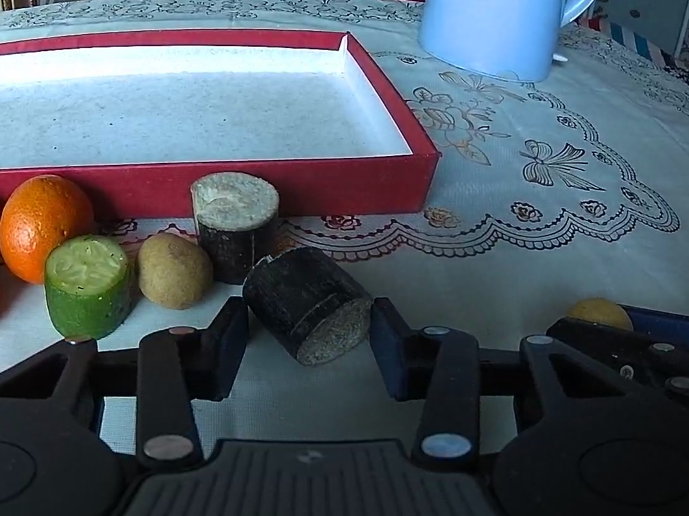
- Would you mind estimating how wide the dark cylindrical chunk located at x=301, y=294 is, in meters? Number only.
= 0.029
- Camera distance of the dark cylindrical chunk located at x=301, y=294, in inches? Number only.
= 5.5
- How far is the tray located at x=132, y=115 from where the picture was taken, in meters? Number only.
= 0.293
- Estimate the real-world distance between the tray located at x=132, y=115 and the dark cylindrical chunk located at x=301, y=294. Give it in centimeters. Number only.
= 20.8
